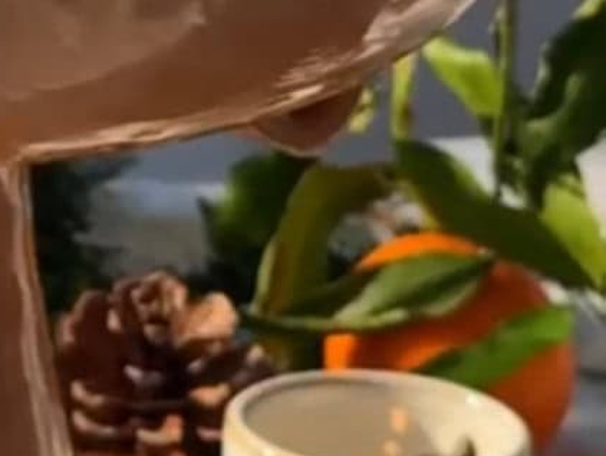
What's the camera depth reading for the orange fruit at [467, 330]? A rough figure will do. About 98 centimeters.
